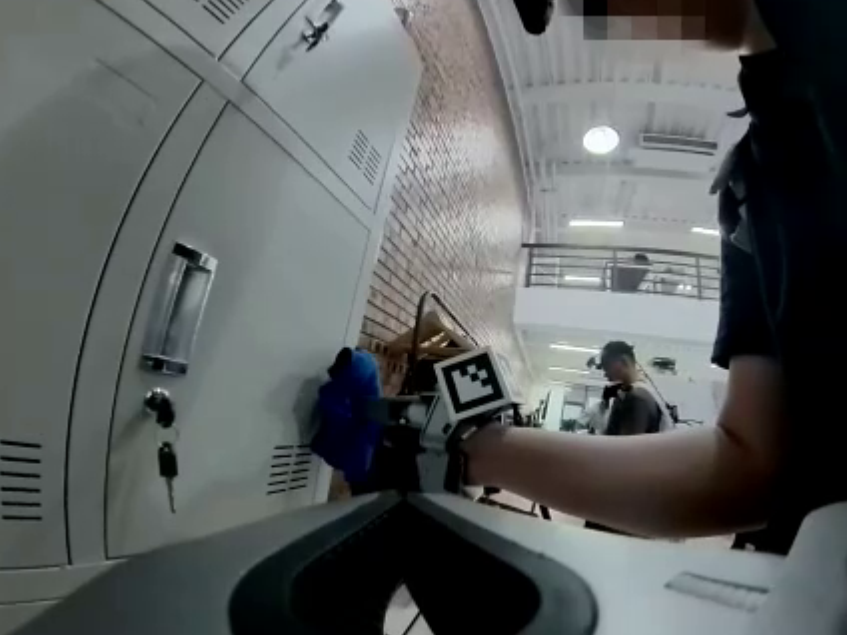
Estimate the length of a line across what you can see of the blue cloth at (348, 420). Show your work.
True size ≈ 15.2 cm
Endpoints: (342, 470), (357, 350)
Apparent size = √((357 − 342)² + (470 − 350)²) = 121 px
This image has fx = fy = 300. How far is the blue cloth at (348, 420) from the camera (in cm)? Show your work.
Depth = focal length × true size / apparent size = 300 × 15.2 / 121 = 37.7 cm
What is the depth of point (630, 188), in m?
4.216
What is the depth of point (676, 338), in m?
3.514
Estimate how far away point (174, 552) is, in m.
0.058
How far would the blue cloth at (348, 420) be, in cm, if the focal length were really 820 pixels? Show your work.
Depth = focal length × true size / apparent size = 820 × 15.2 / 121 = 103.0 cm
